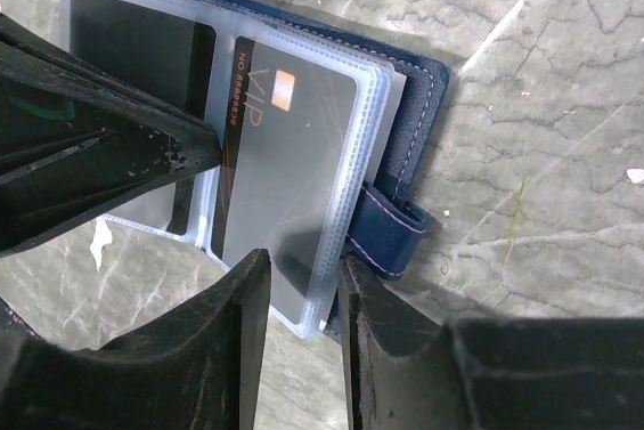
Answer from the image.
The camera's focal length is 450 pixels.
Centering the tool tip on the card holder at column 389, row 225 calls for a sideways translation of 2.3 cm right.
